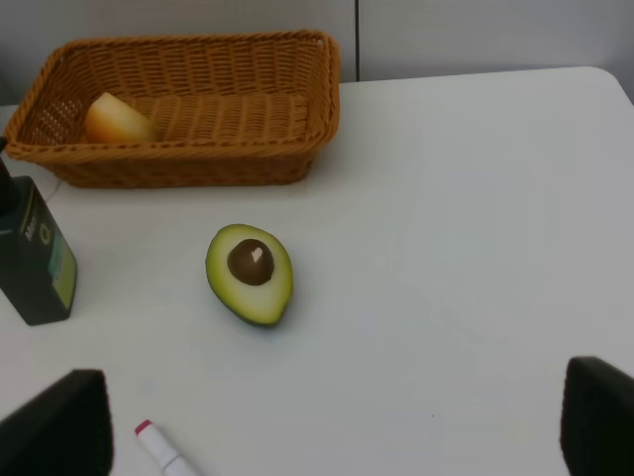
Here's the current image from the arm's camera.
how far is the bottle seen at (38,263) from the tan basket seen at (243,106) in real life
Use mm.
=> 310 millimetres
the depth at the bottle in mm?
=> 425 millimetres
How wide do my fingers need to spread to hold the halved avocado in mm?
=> 70 millimetres
